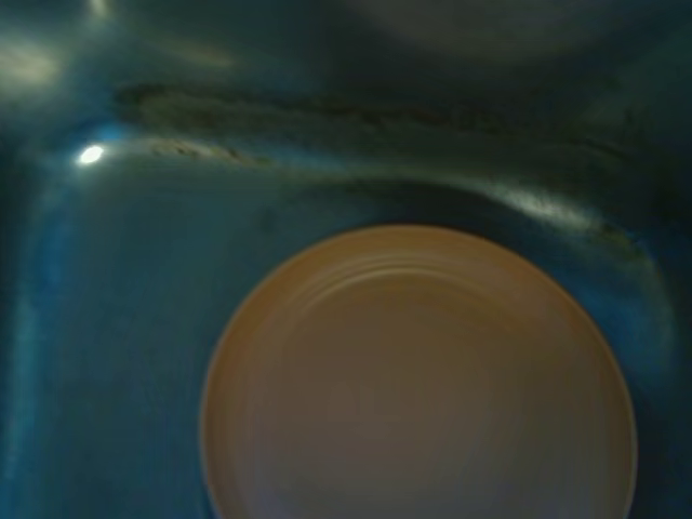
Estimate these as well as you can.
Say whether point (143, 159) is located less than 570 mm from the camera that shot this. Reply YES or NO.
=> YES
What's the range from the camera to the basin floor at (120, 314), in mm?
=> 341 mm
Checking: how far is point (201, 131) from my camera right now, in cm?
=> 33.8 cm
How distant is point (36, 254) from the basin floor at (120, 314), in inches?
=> 2.2 in
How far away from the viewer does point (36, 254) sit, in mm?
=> 346 mm
